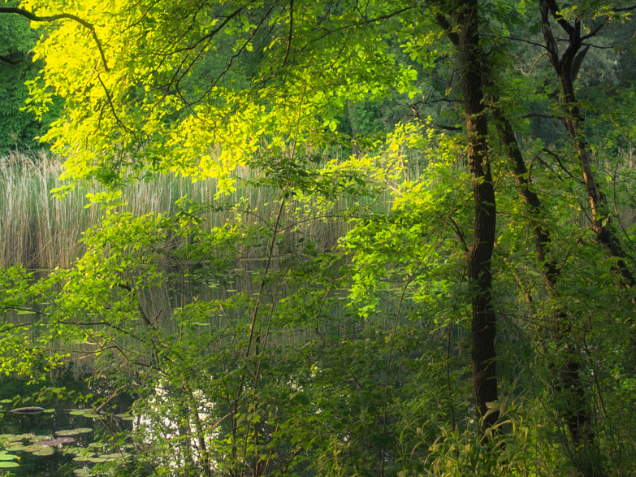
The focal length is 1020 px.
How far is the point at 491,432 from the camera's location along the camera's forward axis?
235 inches

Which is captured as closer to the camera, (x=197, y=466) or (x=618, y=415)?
(x=618, y=415)

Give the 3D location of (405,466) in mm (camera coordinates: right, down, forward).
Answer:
(569, 1452, 6652)

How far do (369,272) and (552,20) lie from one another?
273 centimetres

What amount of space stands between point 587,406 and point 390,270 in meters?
2.98

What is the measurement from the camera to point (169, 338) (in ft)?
23.8

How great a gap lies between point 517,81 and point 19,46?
19736 mm

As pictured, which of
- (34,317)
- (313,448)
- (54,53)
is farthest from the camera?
(34,317)

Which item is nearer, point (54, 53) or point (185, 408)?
point (185, 408)

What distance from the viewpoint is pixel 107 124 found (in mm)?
7856

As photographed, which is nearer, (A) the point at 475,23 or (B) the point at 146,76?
(A) the point at 475,23

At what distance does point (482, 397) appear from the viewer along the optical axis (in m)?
6.40

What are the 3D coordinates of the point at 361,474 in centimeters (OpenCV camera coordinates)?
(29, 154, 682)

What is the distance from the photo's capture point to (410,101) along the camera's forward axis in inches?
664

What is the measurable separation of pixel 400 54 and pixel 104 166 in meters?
6.49

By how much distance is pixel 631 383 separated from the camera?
6.53 m

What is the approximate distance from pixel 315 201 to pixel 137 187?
715 cm

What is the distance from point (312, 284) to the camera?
24.4 ft

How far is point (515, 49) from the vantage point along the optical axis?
11.5 meters

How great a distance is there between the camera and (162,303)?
41.8ft

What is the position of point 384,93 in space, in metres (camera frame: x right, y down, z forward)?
(0.57, -1.24, 8.70)

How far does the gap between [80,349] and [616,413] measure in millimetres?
7703

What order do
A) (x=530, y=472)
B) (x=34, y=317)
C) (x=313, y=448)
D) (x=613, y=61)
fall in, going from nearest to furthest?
(x=530, y=472) < (x=313, y=448) < (x=34, y=317) < (x=613, y=61)
